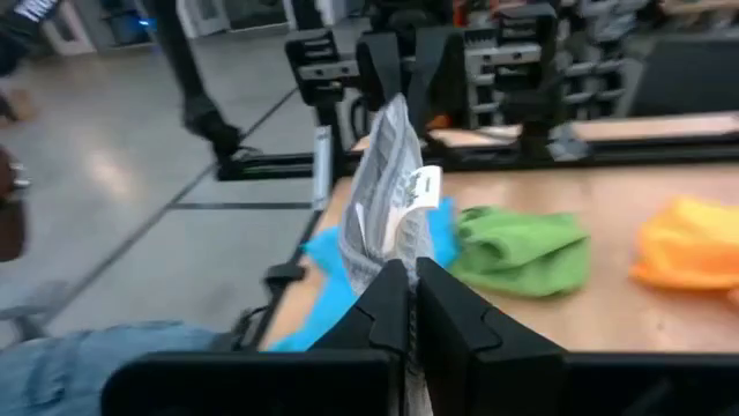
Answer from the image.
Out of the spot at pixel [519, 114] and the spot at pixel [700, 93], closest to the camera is the spot at pixel [519, 114].
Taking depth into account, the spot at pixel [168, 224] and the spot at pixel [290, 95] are 2.0 m apart.
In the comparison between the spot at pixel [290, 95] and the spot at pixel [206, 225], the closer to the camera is the spot at pixel [206, 225].
